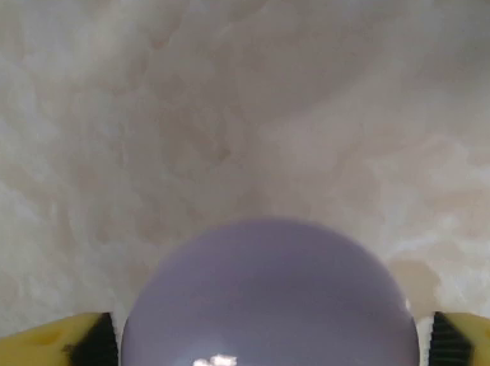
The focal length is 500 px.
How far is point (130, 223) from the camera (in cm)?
23.3
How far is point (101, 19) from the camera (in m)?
0.179
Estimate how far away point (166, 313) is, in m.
0.082
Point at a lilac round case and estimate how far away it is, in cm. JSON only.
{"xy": [269, 320], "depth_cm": 7.7}
